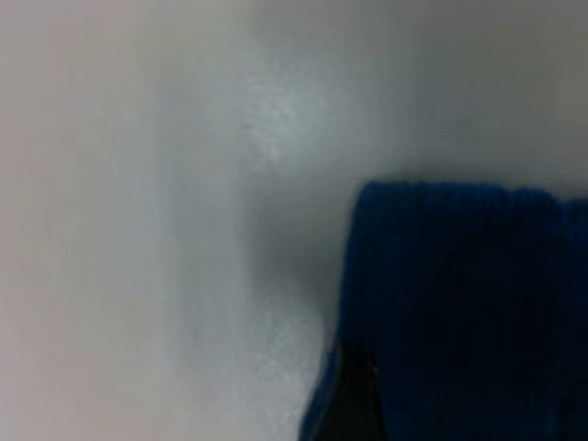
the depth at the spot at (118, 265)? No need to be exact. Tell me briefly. Roughly 14 cm.
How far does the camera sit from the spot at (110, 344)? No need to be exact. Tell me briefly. Close to 14 cm.
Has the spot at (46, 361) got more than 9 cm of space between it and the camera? yes
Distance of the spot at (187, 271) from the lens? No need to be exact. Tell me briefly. It's 14 cm away.
